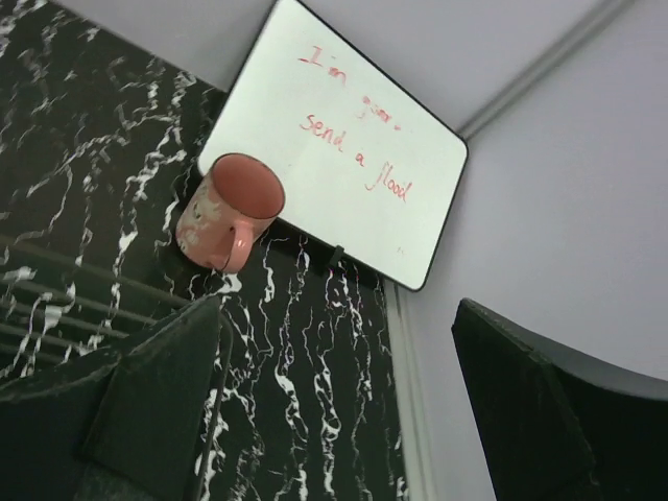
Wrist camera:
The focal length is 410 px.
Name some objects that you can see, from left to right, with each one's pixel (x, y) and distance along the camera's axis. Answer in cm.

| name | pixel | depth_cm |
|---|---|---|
| pink mug | [239, 197] | 46.6 |
| white whiteboard | [362, 167] | 63.5 |

